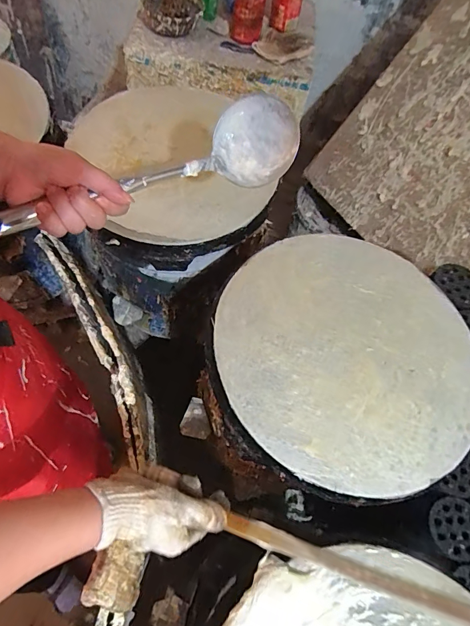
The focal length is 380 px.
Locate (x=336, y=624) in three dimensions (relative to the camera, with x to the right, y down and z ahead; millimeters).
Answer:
(103, 329, 421)

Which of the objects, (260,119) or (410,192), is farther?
(410,192)

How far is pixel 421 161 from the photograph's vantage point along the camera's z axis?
1.09m

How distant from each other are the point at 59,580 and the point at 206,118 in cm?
121.6

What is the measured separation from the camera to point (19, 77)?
4.493ft

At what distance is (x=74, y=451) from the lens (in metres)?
0.59

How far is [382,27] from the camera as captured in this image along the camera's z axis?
1294 millimetres

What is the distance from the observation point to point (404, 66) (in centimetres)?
109.5

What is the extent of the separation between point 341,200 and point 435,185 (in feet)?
0.83

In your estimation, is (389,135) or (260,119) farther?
(389,135)

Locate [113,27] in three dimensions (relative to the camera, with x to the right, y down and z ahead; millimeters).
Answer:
(-478, -1110, 1408)

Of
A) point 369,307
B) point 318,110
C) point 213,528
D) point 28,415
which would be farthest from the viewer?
point 318,110

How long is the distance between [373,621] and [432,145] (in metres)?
1.07

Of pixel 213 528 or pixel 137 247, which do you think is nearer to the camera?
pixel 213 528

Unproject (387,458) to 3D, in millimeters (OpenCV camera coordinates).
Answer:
(188, 184, 508)

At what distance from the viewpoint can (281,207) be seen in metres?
1.80

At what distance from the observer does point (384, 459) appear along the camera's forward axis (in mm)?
506

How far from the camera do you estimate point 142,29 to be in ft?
2.75

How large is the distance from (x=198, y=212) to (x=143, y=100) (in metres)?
0.33

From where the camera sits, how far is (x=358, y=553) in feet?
1.50

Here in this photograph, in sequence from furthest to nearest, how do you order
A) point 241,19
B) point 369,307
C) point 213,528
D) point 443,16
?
point 443,16
point 241,19
point 369,307
point 213,528

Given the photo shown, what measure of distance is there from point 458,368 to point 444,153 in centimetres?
72.0

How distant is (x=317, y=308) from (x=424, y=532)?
46.8 cm
